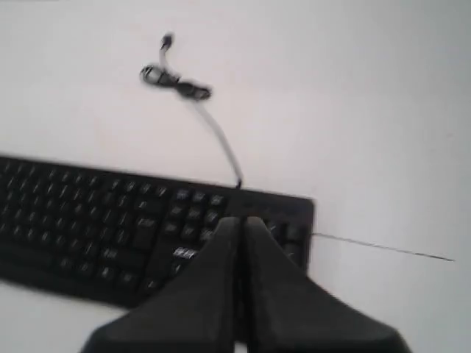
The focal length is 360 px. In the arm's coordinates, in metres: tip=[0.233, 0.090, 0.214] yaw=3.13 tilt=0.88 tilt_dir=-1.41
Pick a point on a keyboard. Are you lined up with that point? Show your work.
Keyboard: at (101, 235)
Spot straight below the gripper: (282, 327)
Offset right in the image ≈ -0.176 m
Offset up in the image ≈ 0.084 m
Image right, in the arm's axes = (cos(yaw), sin(yaw)) = (cos(3.13), sin(3.13)) = (-1.000, 0.012)
Image up, in the arm's axes = (-sin(yaw), cos(yaw)) = (-0.012, -1.000)
Move = offset right × image right + offset up × image up = -0.176 × (-1.000, 0.012) + 0.084 × (-0.012, -1.000) = (0.175, -0.086) m
Target = tip + move = (0.233, 0.090) + (0.175, -0.086) = (0.408, 0.004) m
Distance to move = √(0.175² + (-0.086)²) = 0.195 m
Lined up (within 0.02 m)? 0.195 ≥ 0.02, so no
